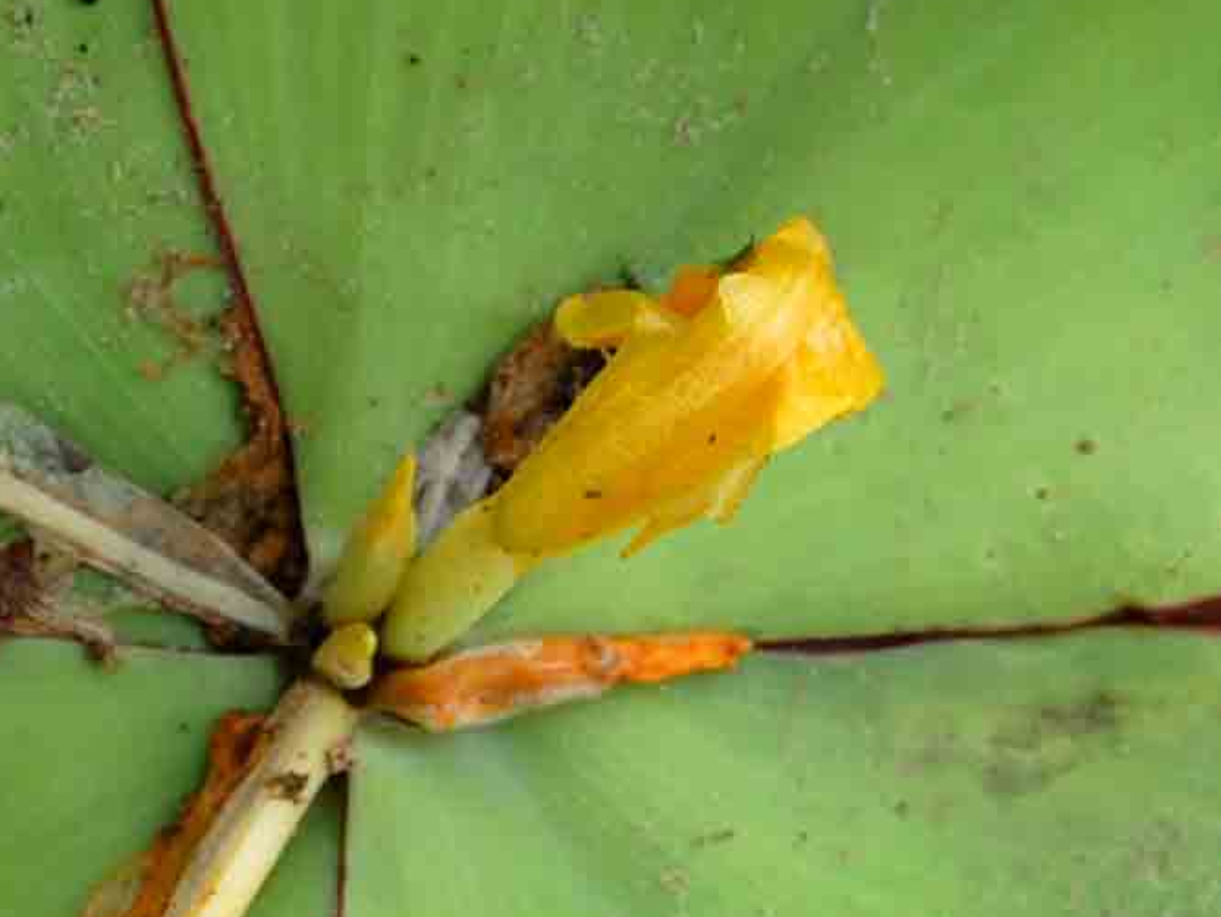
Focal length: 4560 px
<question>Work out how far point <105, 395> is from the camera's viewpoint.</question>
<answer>41.3 cm</answer>
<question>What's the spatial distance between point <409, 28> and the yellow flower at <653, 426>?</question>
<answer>6.3 cm</answer>
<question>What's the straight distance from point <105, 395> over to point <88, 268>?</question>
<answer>1.2 cm</answer>
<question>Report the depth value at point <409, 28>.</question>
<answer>41.3 cm</answer>
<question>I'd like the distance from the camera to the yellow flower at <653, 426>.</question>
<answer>36.6 cm</answer>
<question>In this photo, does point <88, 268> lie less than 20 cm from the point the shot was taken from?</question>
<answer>No</answer>
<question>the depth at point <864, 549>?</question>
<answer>41.9 cm</answer>
